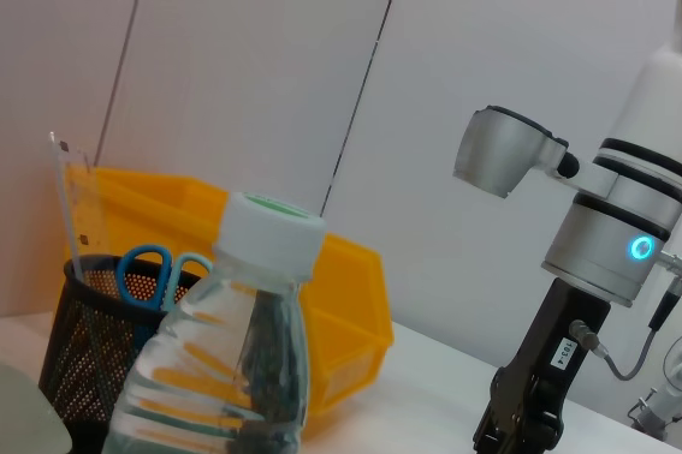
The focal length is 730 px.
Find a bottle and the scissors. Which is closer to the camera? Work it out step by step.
Bottle: pixel (201, 444), depth ≈ 21.3 cm
Scissors: pixel (164, 293), depth ≈ 37.6 cm
Compare the depths: 21.3 < 37.6
Closer to the camera: bottle
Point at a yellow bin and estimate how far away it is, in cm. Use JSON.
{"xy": [170, 210], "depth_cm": 46.7}
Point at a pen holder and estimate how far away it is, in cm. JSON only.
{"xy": [100, 333], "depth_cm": 32.9}
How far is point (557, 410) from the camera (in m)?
0.424
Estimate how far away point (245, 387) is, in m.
0.217
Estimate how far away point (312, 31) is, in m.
0.748
